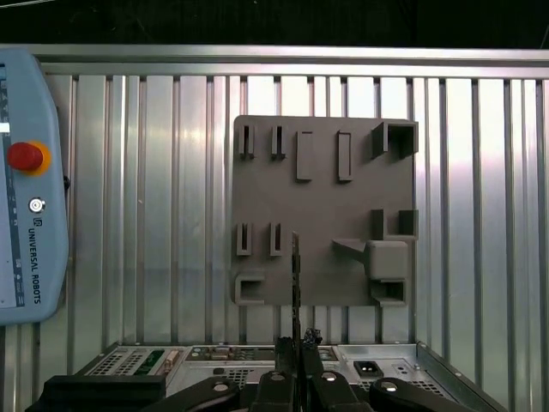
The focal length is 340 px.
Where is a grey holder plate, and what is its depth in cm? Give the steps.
Location: (328, 179)
Edges: (323, 305), (325, 118)
Size in the image = √((325 - 323)² + (305 - 118)²) = 187 px
Real size ≈ 21.6 cm
Distance from the camera = focal length · real size / size in the image = 340 · 21.6 / 187 = 39.3 cm
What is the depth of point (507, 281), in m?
0.397
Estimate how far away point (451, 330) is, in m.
0.394
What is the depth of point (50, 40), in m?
1.177
